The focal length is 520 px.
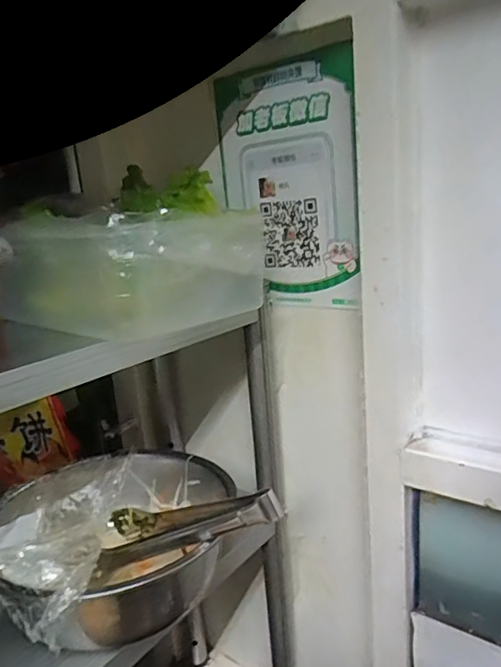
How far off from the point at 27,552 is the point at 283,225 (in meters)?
0.400

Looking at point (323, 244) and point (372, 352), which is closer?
point (372, 352)

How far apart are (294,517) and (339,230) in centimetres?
35.4

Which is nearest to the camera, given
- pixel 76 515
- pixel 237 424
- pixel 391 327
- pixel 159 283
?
pixel 159 283

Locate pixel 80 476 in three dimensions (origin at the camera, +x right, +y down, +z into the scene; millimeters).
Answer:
(-188, 158, 575)

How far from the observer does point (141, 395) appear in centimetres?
70.4

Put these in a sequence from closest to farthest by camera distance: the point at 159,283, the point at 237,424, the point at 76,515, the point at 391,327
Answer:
the point at 159,283 → the point at 391,327 → the point at 76,515 → the point at 237,424

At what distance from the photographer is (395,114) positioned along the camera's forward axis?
43.5 centimetres

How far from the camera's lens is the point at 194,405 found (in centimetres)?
70.1

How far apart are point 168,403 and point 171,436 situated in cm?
4.8

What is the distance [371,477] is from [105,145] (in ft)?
1.647

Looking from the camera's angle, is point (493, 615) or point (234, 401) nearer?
point (493, 615)

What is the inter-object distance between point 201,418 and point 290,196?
31.8 centimetres

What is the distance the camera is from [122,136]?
0.642 meters

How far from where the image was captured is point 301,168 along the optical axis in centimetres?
54.5

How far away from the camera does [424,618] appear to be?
53.6 cm

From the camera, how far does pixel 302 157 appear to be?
542 millimetres

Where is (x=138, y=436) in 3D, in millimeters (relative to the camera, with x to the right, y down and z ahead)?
(-155, 143, 718)

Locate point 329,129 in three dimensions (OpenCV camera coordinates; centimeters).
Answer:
(7.8, -20.3, 52.0)

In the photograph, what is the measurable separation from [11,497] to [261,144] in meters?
0.449

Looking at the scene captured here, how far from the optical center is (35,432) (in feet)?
3.826

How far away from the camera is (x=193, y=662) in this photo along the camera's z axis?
779 mm

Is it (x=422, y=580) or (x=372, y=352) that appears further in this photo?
(x=422, y=580)
